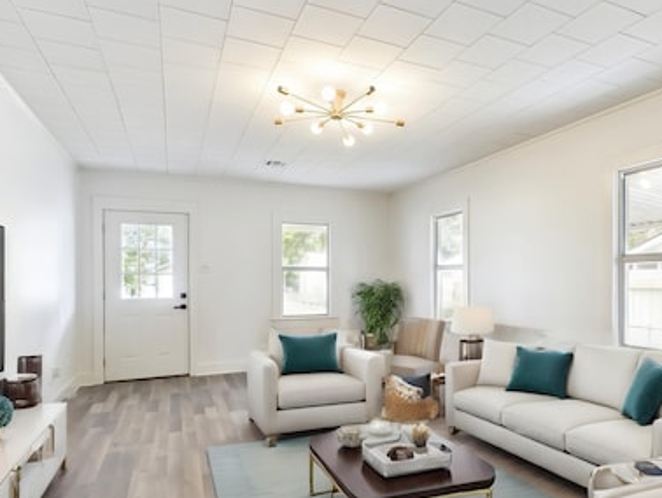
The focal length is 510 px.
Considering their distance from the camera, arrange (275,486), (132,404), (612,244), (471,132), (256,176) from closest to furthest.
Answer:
(275,486) → (612,244) → (471,132) → (132,404) → (256,176)

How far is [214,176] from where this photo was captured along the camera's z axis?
266 inches

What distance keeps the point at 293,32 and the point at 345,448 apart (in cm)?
226

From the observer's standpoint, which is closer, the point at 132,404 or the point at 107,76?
the point at 107,76

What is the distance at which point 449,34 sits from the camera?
2690 millimetres

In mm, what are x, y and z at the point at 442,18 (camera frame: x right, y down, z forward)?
(571, -1157, 2535)

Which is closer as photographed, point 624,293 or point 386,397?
point 624,293

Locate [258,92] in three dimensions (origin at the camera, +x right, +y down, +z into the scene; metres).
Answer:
(-0.48, -1.09, 3.66)

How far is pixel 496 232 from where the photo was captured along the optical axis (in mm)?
5098

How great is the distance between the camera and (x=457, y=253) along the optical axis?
5991 mm

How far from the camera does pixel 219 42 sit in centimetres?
292

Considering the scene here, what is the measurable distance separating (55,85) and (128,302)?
11.1 ft

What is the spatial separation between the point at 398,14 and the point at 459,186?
3.51 meters

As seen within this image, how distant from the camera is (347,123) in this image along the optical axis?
426cm

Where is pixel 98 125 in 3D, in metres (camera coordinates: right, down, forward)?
(-1.94, -1.05, 4.66)

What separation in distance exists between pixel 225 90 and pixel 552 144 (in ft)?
9.14

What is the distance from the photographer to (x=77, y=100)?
13.3 ft

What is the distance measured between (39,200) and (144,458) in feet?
7.74

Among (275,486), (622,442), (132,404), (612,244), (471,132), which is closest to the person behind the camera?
(622,442)

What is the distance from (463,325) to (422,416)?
93 centimetres

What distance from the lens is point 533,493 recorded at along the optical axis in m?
2.86

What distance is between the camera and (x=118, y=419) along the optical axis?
477cm

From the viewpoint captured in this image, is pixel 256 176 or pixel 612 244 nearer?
pixel 612 244
